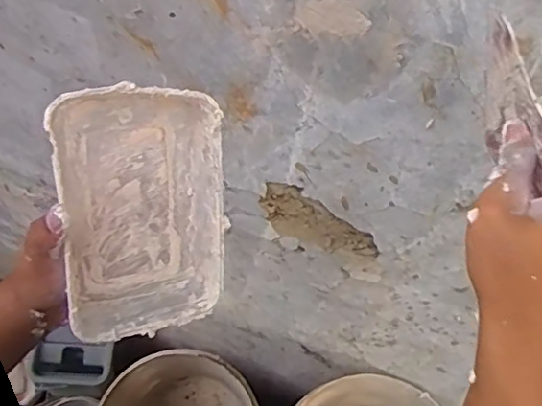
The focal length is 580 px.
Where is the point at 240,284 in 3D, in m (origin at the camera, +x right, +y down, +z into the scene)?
(-0.047, 0.127, 0.892)

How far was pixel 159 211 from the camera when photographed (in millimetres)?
432

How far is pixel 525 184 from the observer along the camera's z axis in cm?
31.3

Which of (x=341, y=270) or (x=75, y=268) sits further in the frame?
(x=341, y=270)

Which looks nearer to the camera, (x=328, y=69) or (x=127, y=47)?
(x=328, y=69)

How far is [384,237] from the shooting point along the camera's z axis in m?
0.62

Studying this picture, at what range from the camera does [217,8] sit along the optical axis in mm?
436

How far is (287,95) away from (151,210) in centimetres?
15.3

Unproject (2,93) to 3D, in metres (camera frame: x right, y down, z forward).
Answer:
(-0.323, -0.132, 0.694)

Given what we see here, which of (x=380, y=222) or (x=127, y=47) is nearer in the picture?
(x=127, y=47)

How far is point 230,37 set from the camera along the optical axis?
1.496ft

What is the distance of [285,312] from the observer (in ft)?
2.99

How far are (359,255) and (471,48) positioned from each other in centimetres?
32.3

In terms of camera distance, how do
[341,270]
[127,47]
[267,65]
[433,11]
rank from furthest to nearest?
[341,270], [127,47], [267,65], [433,11]

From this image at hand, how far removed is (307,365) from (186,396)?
0.52 metres

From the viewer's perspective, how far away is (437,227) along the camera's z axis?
0.57 meters

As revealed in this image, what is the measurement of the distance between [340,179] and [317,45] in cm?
16.5

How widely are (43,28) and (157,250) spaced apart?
0.845ft

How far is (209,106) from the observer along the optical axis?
15.20 inches

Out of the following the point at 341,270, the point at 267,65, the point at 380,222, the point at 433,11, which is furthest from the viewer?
the point at 341,270

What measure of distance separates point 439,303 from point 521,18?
420mm

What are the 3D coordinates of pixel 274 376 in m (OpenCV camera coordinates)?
(0.008, 0.368, 1.220)

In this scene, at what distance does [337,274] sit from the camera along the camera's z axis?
0.72 meters
